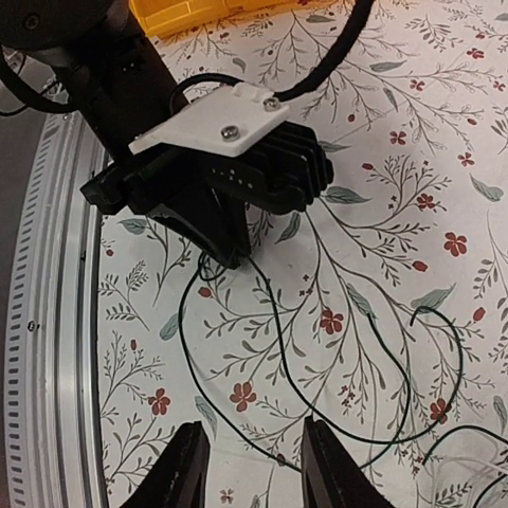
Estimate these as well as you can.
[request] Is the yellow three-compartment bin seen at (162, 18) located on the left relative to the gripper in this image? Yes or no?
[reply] Yes.
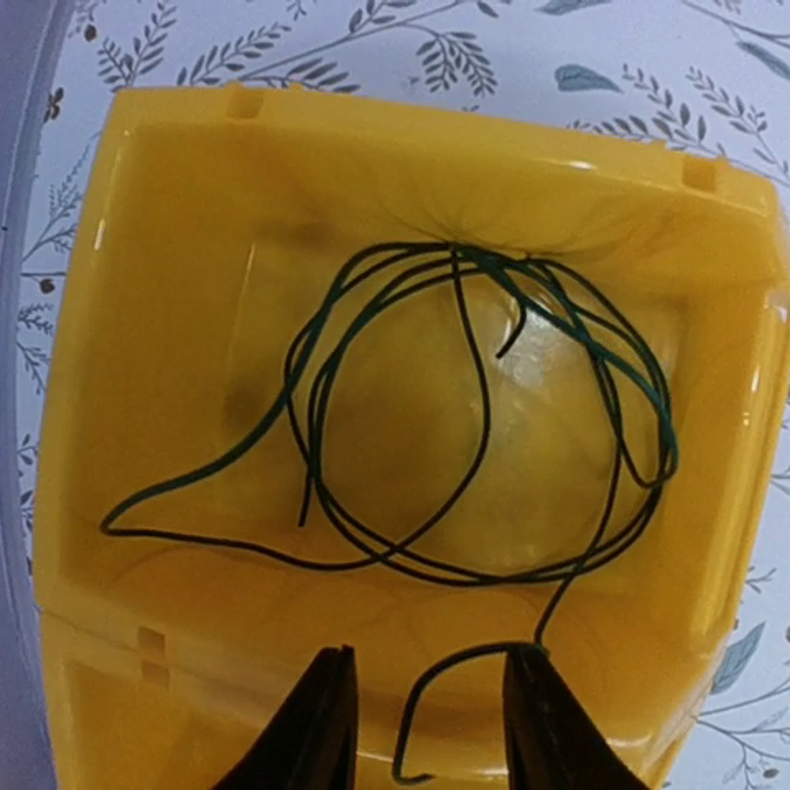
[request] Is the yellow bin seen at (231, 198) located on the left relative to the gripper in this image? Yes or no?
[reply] Yes.
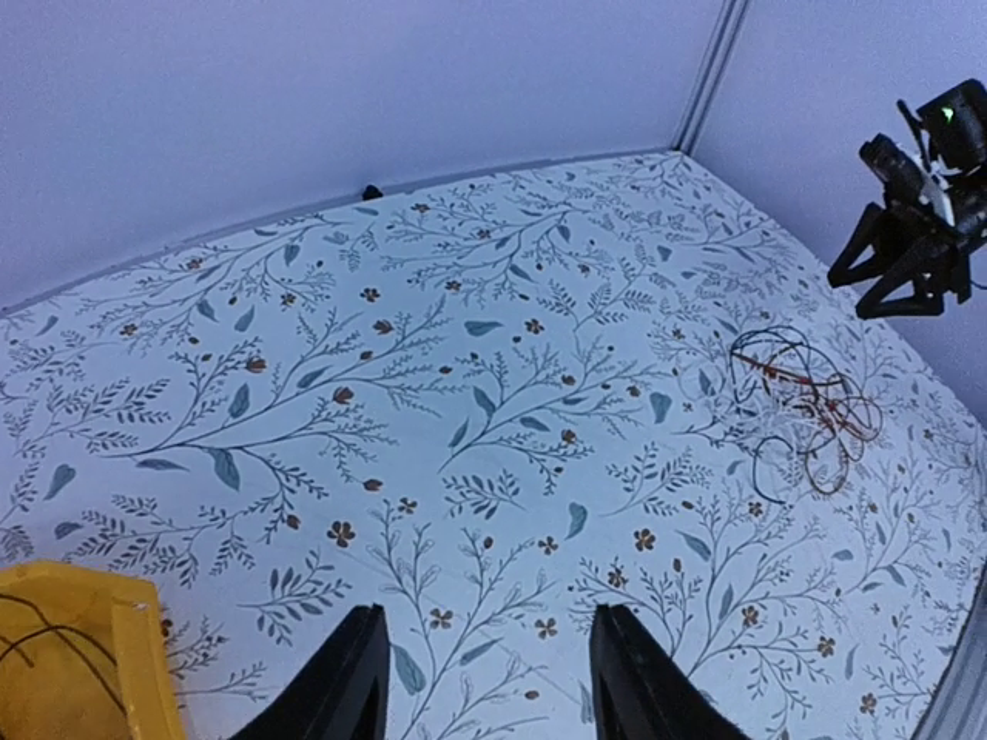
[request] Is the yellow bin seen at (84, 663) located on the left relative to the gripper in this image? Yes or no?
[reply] Yes.
